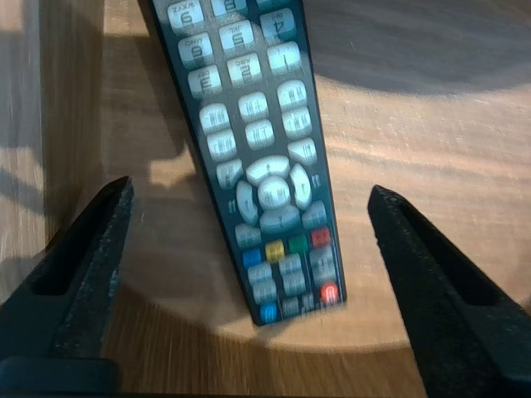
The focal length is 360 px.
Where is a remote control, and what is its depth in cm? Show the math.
Location: (257, 139)
Edge pixels: (201, 164), (321, 131)
Apparent span = √((321 - 201)² + (164 - 131)²) = 124 px
Real span ≈ 5.0 cm
Depth = focal length × real span / apparent span = 360 × 5.0 / 124 = 14.5 cm
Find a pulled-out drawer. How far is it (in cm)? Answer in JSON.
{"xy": [422, 166], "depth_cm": 16.9}
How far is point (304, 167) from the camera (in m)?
0.148
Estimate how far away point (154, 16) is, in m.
0.124
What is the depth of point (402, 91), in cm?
15.4
